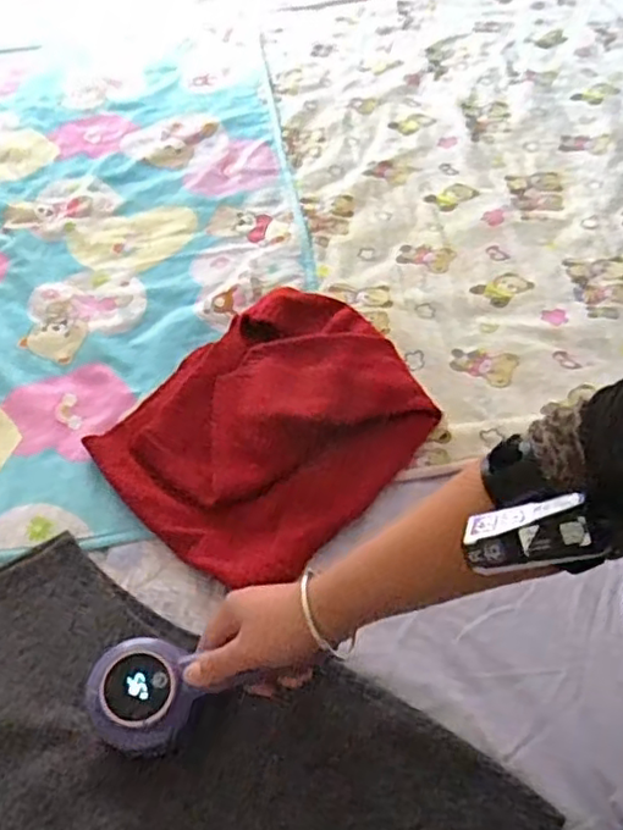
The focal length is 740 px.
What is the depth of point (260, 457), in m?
0.70
